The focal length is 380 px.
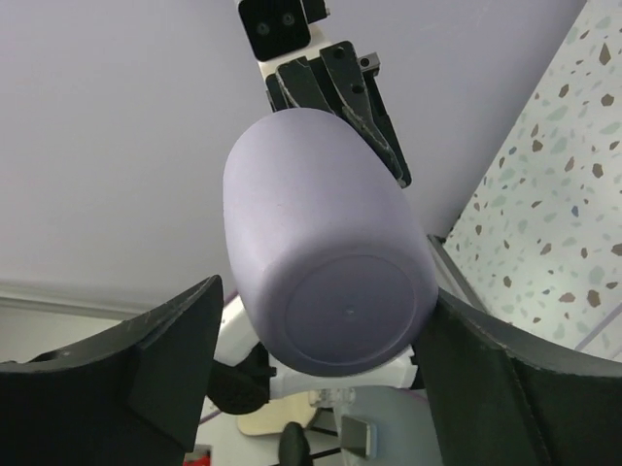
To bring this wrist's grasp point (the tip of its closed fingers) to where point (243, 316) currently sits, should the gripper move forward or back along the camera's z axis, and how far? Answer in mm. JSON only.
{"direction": "forward", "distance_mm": 263}

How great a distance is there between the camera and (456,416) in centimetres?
9.7

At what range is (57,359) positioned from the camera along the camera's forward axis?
0.07 metres

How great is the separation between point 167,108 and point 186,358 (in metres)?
0.55

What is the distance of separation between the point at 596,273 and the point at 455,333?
46.8cm

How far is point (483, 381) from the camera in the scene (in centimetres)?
8.1

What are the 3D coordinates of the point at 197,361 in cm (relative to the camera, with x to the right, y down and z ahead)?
(-3.7, 3.8, 11.7)

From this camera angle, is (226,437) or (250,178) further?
(226,437)

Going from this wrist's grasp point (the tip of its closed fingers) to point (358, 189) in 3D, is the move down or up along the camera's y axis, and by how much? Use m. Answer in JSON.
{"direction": "up", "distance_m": 0.032}

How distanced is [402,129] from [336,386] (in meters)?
0.42

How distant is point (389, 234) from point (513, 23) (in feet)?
2.10

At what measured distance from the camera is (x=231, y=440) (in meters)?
2.34

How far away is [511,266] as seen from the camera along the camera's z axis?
0.58 m

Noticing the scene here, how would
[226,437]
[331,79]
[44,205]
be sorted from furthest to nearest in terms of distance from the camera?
[226,437], [44,205], [331,79]

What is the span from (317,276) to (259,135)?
7.6 centimetres

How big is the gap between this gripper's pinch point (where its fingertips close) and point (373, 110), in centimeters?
15.2

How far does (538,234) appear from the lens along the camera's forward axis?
545 mm

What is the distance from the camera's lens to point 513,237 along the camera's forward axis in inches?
23.13

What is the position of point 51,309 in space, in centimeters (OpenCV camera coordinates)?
(-51.6, 13.6, 72.8)

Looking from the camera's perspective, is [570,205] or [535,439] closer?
[535,439]

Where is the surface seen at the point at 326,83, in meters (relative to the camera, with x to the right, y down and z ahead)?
(0.005, -0.095, 0.234)

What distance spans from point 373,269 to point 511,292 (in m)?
0.55

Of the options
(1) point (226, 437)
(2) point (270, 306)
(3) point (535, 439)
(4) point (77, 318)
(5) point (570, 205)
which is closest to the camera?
(3) point (535, 439)

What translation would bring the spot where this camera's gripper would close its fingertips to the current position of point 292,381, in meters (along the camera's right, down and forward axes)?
(-0.032, 0.160, 0.329)

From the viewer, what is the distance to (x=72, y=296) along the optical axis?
74.7cm

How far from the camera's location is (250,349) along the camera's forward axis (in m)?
0.43

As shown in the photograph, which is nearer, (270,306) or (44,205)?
(270,306)
